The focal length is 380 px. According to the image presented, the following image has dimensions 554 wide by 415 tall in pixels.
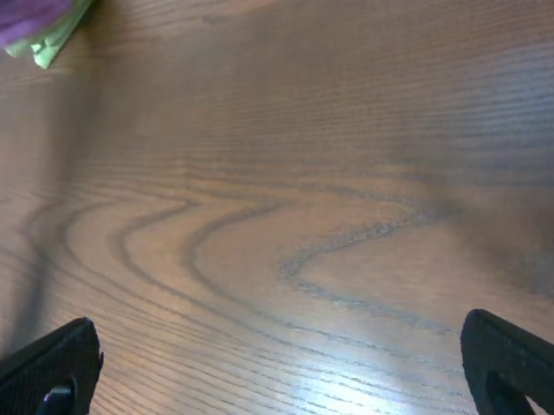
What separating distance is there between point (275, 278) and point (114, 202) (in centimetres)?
20.9

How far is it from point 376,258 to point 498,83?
117 millimetres

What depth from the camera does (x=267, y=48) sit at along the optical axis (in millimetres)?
307

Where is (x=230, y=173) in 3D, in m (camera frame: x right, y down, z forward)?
(-0.037, -0.027, 0.296)

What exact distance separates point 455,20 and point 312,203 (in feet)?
0.463

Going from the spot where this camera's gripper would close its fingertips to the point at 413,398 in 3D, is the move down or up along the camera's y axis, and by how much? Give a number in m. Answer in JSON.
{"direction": "down", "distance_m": 0.062}

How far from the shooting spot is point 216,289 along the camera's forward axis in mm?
276

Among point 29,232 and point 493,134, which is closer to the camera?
point 493,134

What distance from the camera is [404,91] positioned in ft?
0.763

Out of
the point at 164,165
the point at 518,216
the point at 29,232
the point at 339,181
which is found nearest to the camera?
the point at 518,216

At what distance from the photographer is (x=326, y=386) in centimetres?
21.5

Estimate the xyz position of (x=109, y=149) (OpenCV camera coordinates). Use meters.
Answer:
(-0.182, -0.063, 0.402)

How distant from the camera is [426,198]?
0.210 m

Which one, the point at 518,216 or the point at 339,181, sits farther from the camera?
the point at 339,181

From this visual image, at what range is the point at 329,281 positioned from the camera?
229mm

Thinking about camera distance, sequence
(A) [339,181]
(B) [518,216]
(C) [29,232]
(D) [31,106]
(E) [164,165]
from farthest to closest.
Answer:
(D) [31,106]
(C) [29,232]
(E) [164,165]
(A) [339,181]
(B) [518,216]

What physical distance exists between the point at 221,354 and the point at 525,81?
24.8 centimetres

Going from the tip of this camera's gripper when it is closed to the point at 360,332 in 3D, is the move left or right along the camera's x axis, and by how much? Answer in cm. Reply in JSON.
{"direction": "right", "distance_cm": 4.9}

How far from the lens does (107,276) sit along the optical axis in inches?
13.82

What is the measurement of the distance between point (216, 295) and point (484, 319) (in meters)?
0.213

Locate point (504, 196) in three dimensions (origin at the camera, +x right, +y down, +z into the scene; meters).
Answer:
(0.115, -0.006, 0.189)

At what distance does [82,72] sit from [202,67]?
235 mm

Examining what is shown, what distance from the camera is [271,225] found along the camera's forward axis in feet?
0.862

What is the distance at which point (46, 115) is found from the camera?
20.14 inches

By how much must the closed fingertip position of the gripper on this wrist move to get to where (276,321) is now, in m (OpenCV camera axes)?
(0.001, 0.039, 0.148)

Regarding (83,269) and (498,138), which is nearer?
(498,138)

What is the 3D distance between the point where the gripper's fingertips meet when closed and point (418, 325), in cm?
13.0
